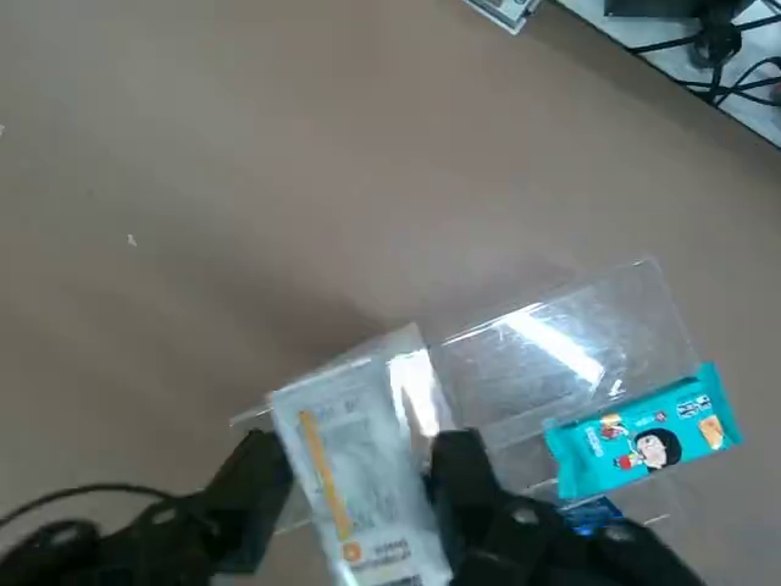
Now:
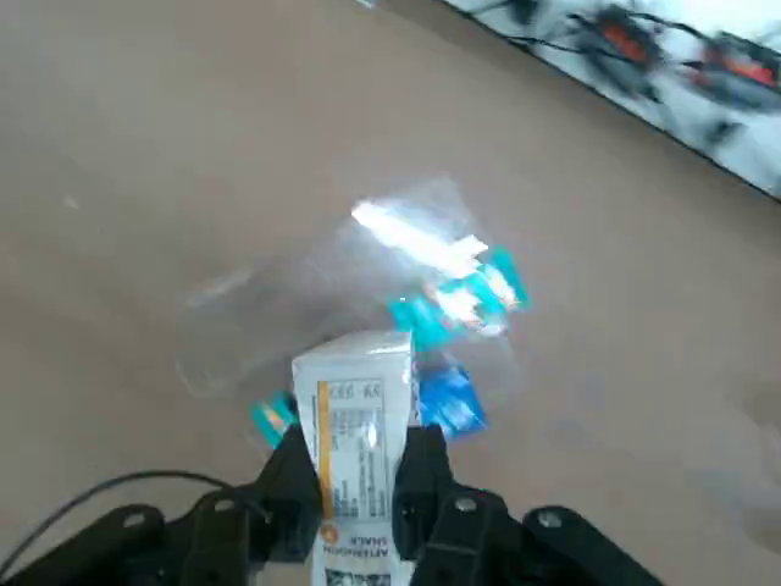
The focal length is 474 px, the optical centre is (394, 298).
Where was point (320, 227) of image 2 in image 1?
[429, 296]
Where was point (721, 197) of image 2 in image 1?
out of view
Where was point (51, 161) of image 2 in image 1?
[114, 188]
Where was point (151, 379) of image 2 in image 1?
[200, 464]
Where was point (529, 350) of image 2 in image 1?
[682, 478]
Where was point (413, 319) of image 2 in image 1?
[576, 449]
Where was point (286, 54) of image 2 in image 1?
[408, 83]
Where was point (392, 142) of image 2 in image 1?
[529, 199]
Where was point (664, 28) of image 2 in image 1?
out of view
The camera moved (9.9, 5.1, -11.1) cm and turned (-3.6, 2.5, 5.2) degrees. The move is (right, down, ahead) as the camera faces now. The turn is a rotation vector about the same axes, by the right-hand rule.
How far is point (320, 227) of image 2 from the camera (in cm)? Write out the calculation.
In image 1: (429, 296)
Lens distortion: small
Corrected for the turn = (429, 296) rotated by (3.6, -2.5, -5.2) degrees = (407, 264)
Shift in x = 407 - 320 = 87 px
Pixels from centre = 407 - 394 = 13 px
Depth = (focal length × move right - pixels from centre × move ahead) / shift = (474 × 9.9 - 13 × (-11.1)) / 87 = (4692.6 - (-144.3)) / 87 = 4836.9 / 87 = 55.6 cm
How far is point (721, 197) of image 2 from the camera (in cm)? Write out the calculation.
In image 1: out of view, so can't triangulate
Depth by eye ≈ 55.6 cm
